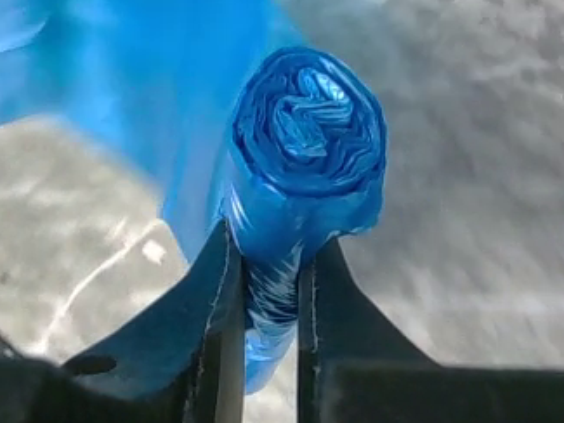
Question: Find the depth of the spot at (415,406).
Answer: The spot at (415,406) lies at roughly 1.3 inches from the camera.

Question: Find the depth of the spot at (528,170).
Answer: The spot at (528,170) lies at roughly 6.7 inches from the camera.

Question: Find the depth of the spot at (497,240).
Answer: The spot at (497,240) lies at roughly 7.4 inches from the camera.

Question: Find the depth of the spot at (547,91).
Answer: The spot at (547,91) lies at roughly 6.1 inches from the camera.

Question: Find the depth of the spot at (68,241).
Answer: The spot at (68,241) lies at roughly 10.6 inches from the camera.

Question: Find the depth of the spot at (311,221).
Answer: The spot at (311,221) lies at roughly 4.1 inches from the camera.

